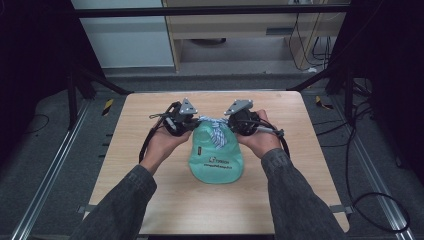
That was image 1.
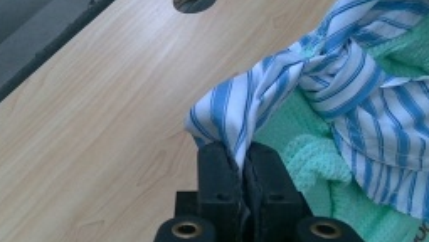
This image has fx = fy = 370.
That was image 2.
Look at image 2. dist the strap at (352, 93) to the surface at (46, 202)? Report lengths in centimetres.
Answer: 26.2
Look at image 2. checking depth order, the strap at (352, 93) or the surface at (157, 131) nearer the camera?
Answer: strap at (352, 93)
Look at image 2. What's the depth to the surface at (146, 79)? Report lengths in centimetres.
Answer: 34.1
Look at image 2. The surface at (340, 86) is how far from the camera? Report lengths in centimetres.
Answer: 10.2
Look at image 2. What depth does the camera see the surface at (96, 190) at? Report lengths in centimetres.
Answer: 28.3
